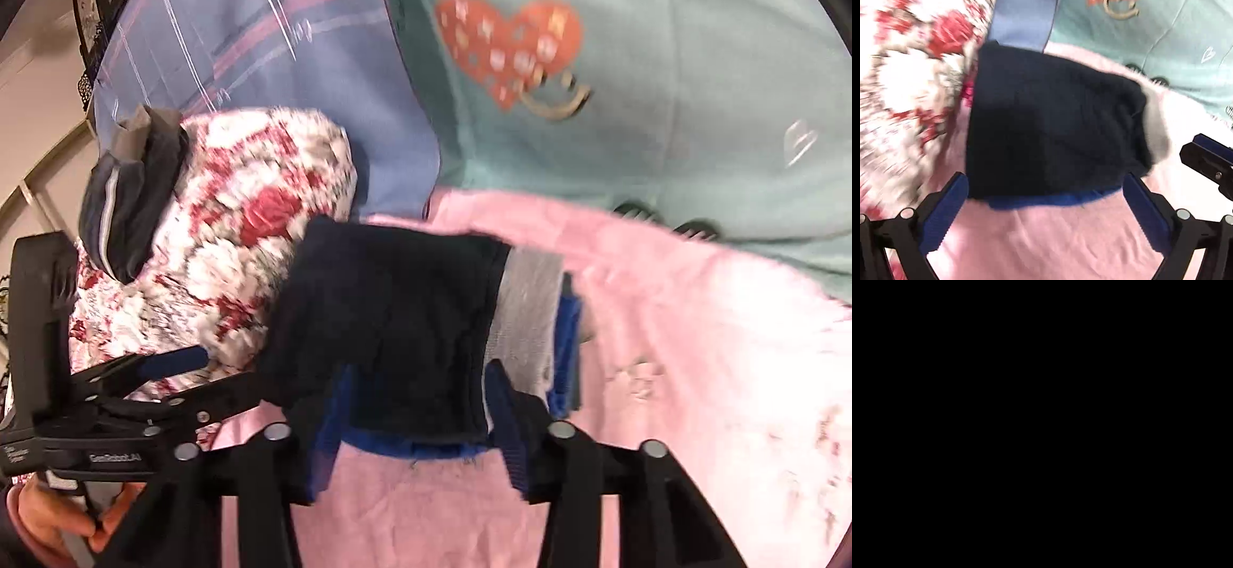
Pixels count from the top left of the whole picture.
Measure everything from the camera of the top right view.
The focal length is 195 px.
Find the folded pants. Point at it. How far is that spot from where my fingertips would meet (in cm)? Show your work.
Where the fingertips would meet: pixel (1044, 170), depth ≈ 13.1 cm
Folded pants: pixel (1050, 122), depth ≈ 19.6 cm
Forward = object depth − fingertip depth = 19.6 − 13.1 = 6.5 cm
Right of the fingertips ≈ 0.7 cm
Down from the fingertips ≈ -3.2 cm
Straight-line distance = √(forward² + right² + down²) = √(6.5² + 0.7² + (-3.2)²) = 7.3 cm
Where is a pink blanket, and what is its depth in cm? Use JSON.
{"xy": [1044, 258], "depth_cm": 18.8}
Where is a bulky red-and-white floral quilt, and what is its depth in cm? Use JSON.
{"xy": [886, 81], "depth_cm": 11.6}
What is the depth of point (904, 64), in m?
0.129
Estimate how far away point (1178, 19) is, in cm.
29.1
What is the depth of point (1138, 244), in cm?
22.4
